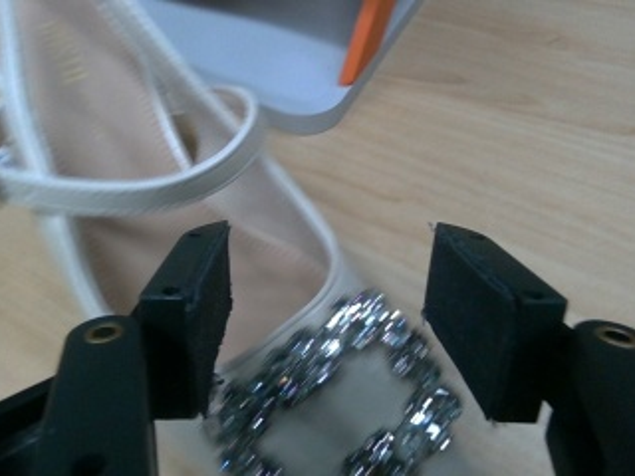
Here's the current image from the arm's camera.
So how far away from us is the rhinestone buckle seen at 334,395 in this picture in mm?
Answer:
about 141 millimeters
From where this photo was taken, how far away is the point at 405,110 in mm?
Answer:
about 221 millimeters
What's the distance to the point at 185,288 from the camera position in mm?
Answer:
about 70 millimeters
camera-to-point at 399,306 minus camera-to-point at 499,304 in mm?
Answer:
about 89 millimeters
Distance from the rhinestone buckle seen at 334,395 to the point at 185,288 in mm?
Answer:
about 87 millimeters
